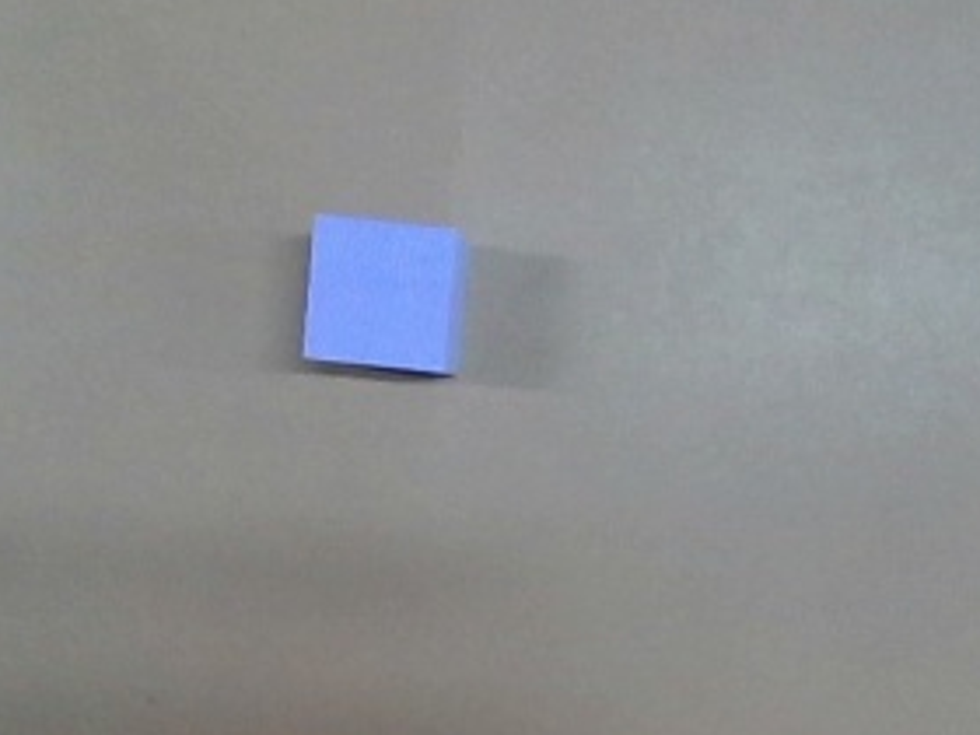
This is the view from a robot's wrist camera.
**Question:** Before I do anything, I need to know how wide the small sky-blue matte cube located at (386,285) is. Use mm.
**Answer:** The small sky-blue matte cube located at (386,285): about 64 millimeters.

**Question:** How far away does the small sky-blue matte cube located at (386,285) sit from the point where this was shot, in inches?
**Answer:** Around 22 inches.

